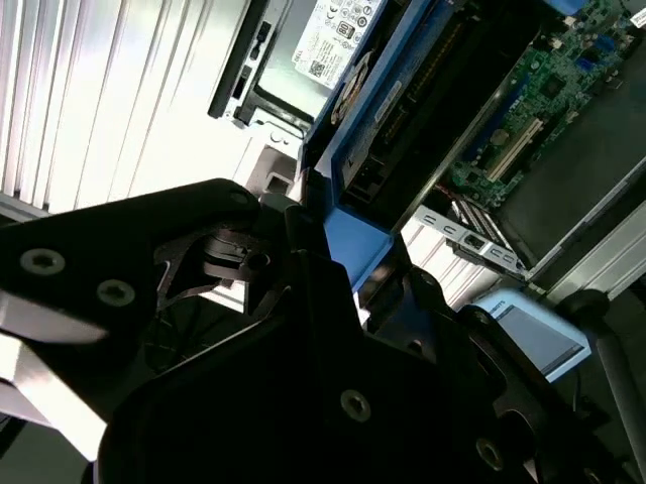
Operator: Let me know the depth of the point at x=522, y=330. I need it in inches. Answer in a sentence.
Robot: It's 24.2 inches away.
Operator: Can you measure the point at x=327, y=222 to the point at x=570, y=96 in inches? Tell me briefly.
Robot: 17.7 inches or so.
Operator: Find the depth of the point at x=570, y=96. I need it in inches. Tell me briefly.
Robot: 17.6 inches, roughly.
